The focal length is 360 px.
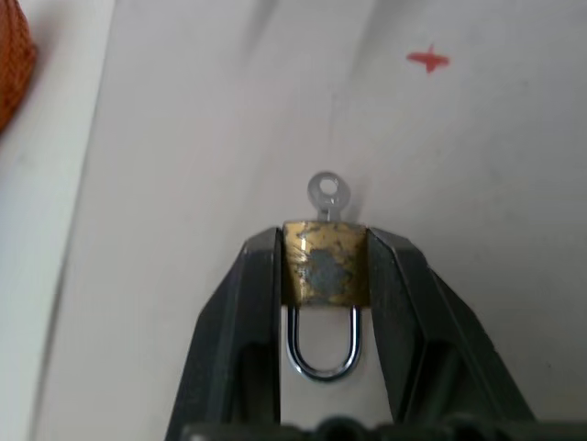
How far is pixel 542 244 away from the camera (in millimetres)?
82

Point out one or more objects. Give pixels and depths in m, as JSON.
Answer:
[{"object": "key", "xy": [326, 195], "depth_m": 0.113}, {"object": "brass padlock", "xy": [324, 273], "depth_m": 0.094}]

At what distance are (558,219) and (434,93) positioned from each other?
52 mm

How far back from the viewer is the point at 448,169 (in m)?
0.100

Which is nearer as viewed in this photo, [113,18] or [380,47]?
[380,47]

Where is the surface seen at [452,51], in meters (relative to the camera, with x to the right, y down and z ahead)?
(0.051, -0.053, 0.113)

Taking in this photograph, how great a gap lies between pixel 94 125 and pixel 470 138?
0.242 m

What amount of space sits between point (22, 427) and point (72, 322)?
0.054 metres

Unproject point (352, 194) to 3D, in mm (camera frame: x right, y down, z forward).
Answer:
(18, -8, 109)

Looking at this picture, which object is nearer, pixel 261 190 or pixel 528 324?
pixel 528 324

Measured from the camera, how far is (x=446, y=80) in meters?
0.111

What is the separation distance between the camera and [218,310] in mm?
71

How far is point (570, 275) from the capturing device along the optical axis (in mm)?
77

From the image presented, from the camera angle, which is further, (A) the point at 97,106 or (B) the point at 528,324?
(A) the point at 97,106

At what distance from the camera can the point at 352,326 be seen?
9.6 cm

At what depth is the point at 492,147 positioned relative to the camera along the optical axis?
0.097 m

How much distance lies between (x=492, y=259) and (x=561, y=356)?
24 mm

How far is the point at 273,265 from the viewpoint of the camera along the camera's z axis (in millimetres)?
79
